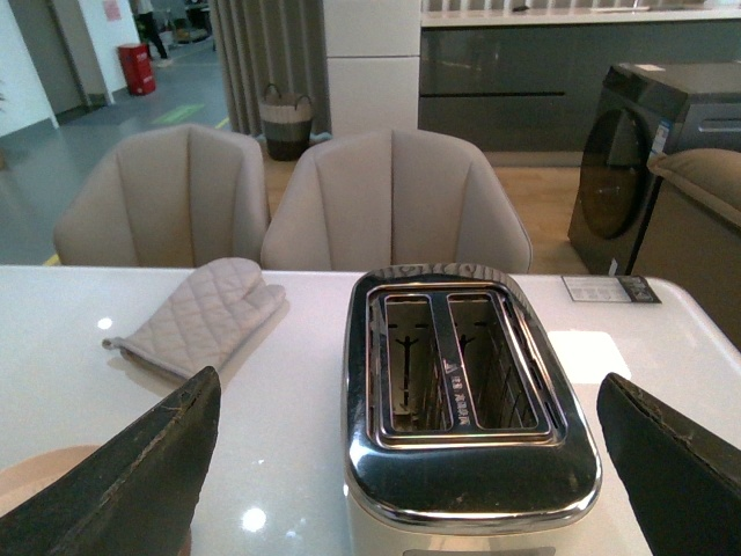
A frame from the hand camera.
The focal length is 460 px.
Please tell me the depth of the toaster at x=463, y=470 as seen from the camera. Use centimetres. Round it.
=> 26 centimeters
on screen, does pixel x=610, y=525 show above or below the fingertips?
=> below
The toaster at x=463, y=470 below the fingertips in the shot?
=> yes
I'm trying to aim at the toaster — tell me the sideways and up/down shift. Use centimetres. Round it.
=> 4 centimeters right, 15 centimeters down
